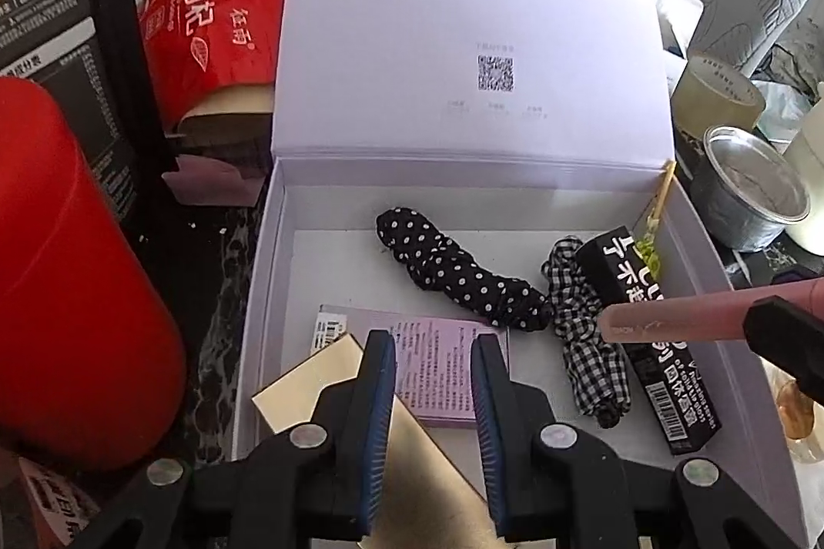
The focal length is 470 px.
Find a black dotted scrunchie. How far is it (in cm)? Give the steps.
Pixel: (461, 272)
Edges: (376, 222), (543, 329)
Size in pixels = sqrt((543 - 376)^2 + (329 - 222)^2) = 198 px
True size ≈ 10.1 cm
Distance = focal length * true size / size in pixels = 470 * 10.1 / 198 = 24.0 cm
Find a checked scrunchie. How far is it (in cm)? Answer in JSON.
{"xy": [584, 342], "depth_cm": 21.3}
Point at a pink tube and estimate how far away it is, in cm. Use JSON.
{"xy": [699, 316], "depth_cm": 13.4}
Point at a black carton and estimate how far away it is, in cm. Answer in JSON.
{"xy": [669, 380], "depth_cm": 18.9}
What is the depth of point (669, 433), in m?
0.190
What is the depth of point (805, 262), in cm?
29.6
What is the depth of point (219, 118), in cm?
22.7
